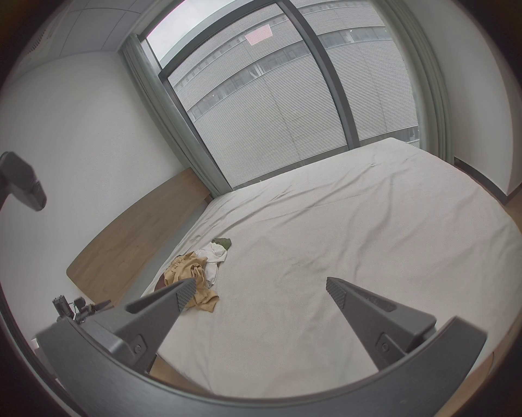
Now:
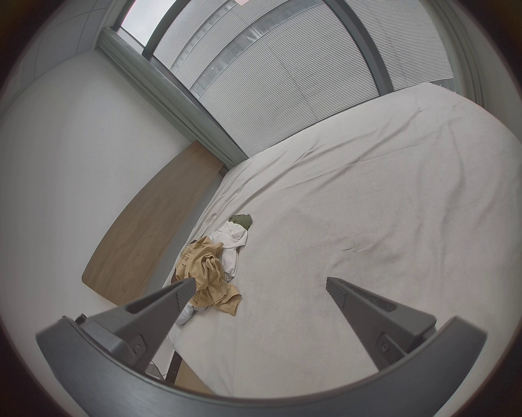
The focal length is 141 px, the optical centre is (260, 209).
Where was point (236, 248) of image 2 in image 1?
[217, 263]
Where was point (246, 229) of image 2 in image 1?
[226, 249]
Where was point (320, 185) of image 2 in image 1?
[284, 221]
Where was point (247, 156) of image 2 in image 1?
[232, 189]
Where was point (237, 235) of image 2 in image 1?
[218, 253]
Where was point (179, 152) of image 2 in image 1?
[173, 175]
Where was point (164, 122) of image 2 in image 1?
[164, 144]
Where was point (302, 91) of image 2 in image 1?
[284, 141]
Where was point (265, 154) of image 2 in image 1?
[247, 190]
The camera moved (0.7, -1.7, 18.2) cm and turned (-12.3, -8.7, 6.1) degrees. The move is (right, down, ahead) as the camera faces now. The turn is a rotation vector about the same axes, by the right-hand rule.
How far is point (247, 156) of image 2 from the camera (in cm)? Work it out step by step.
Same point in image 1: (232, 189)
Lens distortion: small
Without the rotation = (232, 189) rotated by (12.3, 8.7, -6.1) degrees = (249, 160)
Shift in y = 160 - 156 = 4 px, too small to triangulate
Estimated depth ~ 137.9 cm
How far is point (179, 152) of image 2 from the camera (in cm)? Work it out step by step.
Same point in image 1: (173, 175)
Lens distortion: too large to triangulate
Estimated depth ~ 118.3 cm
